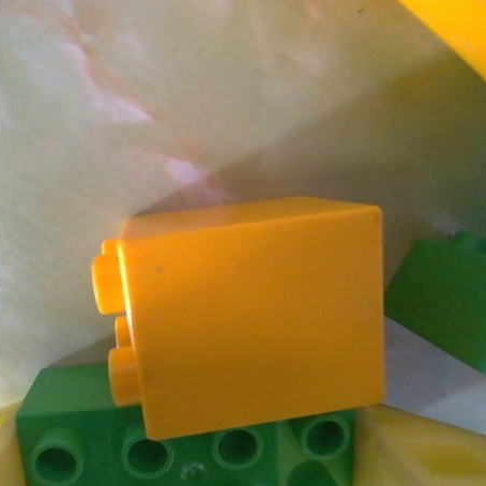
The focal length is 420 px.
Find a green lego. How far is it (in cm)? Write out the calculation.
Pixel: (89, 459)
Endpoints: (18, 438), (352, 438)
Size in the image = 352 - 18 = 334 px
Actual size ≈ 6.2 cm
Distance from the camera = focal length · actual size / size in the image = 420 · 6.2 / 334 = 7.8 cm
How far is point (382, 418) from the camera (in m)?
0.08
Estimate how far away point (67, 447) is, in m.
0.07
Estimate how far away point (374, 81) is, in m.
0.09
